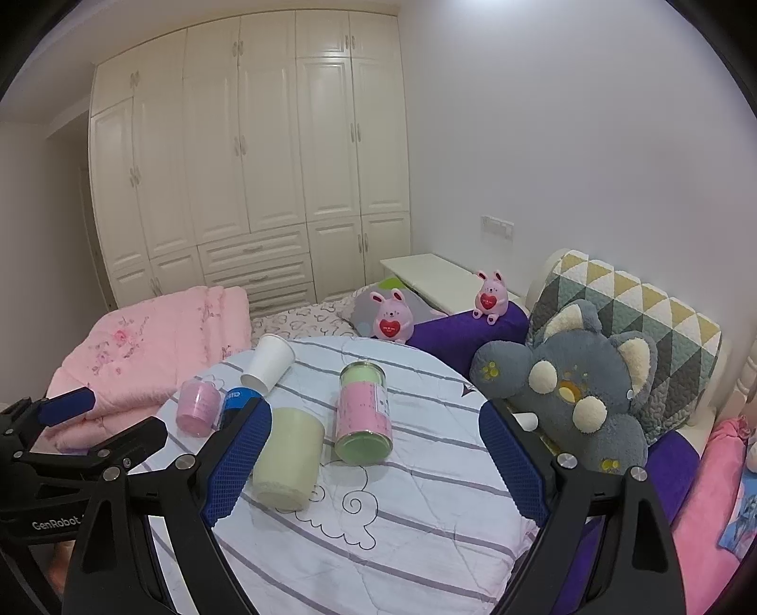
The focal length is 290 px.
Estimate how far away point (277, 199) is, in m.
1.774
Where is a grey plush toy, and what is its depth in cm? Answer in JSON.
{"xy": [585, 383], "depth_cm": 58.7}
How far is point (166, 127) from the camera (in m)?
1.221
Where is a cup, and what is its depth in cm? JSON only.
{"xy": [272, 359], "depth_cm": 45.0}
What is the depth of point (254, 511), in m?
0.265
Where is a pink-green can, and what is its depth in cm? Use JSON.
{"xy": [364, 426], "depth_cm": 31.0}
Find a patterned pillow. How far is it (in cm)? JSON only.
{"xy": [613, 297], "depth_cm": 64.7}
